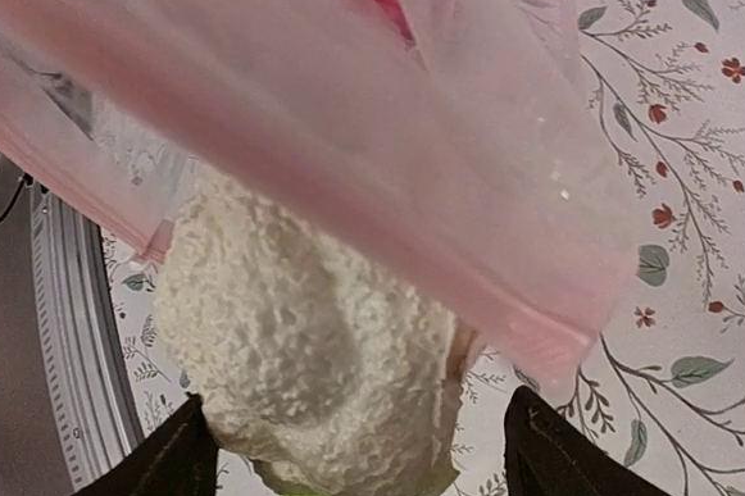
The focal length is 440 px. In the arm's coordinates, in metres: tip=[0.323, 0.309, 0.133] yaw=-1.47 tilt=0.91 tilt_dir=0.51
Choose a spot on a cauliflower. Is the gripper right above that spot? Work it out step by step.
Cauliflower: at (325, 367)
Spot straight below the gripper: (360, 414)
Error right in the image ≈ 0.004 m
Error up in the image ≈ 0.012 m
Image right, in the arm's axes = (cos(yaw), sin(yaw)) = (cos(-1.47), sin(-1.47)) = (0.101, -0.995)
Image up, in the arm's axes = (-sin(yaw), cos(yaw)) = (0.995, 0.101)
Move = error right · image right + error up · image up = 0.004 · (0.101, -0.995) + 0.012 · (0.995, 0.101) = (0.012, -0.003) m
Target = tip + move = (0.323, 0.309) + (0.012, -0.003) = (0.335, 0.306) m
Length of the move = √(0.012² + (-0.003)²) = 0.012 m
Lined up (within 0.02 m)? 0.012 < 0.02, so yes
